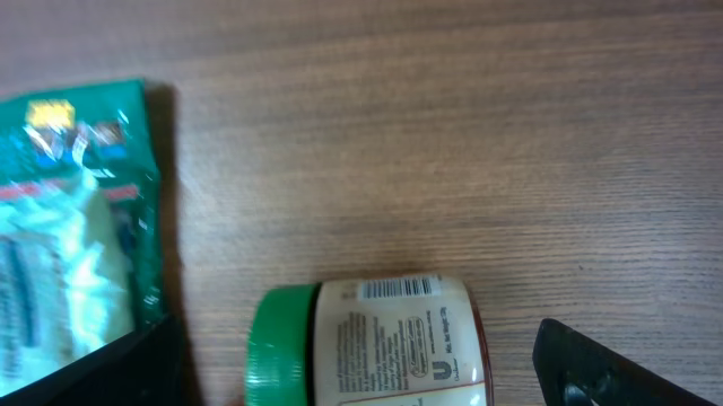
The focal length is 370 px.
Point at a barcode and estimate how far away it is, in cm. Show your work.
Position in the image: (412, 287)
Opposite edges: (359, 289), (438, 285)
Apparent span = √((438 − 359)² + (289 − 285)²) = 79 px
Real span ≈ 3.0 cm
Distance = focal length × real span ÷ apparent span = 370 × 3.0 ÷ 79 = 14.1 cm
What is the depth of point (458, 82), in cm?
18.5
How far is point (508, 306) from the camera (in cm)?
18.0
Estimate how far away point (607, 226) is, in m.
0.176
